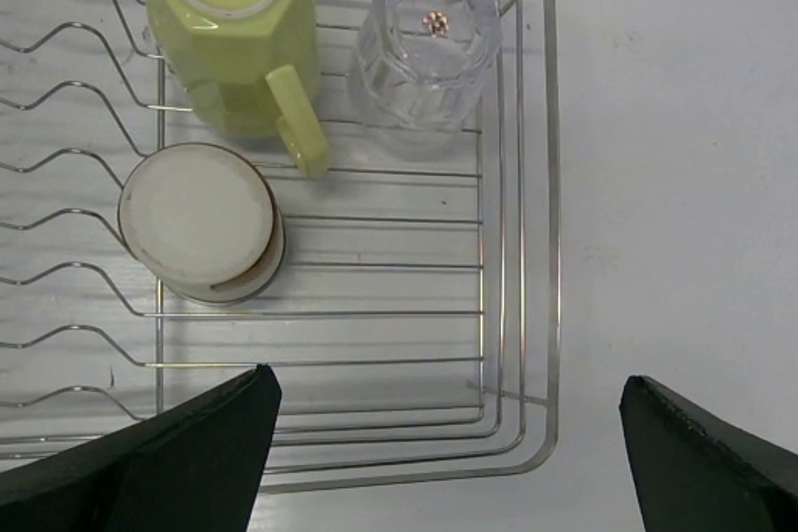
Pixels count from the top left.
Does the direction the gripper faces take it within 40 mm of the pale yellow mug? (Y/N)
N.
Side offset from my fingertips to the brown cup, in millimetres?
118 left
What about the rack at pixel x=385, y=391, within 200 mm of the jaw tips? (Y/N)
N.
how far is the pale yellow mug in front of gripper along the direction its pointing
Report lengths in millimetres. Digits only.
175
How much approach distance remains between the fingertips and the brown cup, in millimetres? Digits only.
124
